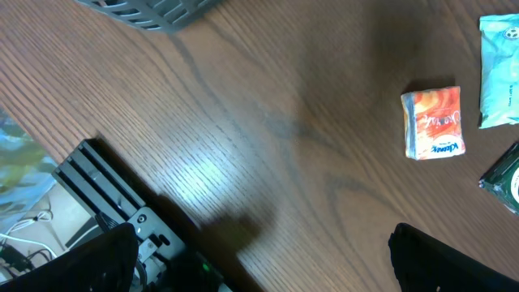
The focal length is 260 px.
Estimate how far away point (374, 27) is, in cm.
29.8
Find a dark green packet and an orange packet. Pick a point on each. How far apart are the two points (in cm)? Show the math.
Dark green packet: pixel (499, 179), depth ≈ 28.6 cm
Orange packet: pixel (431, 105), depth ≈ 26.9 cm
Gap in the image plane ≈ 11.7 cm
Depth gap = 28.6 − 26.9 = 1.7 cm
Total distance = √(gap in the image plane² + depth gap²) = √(11.7² + 1.7²) = 11.8 cm
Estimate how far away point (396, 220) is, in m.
0.312
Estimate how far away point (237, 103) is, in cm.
31.2
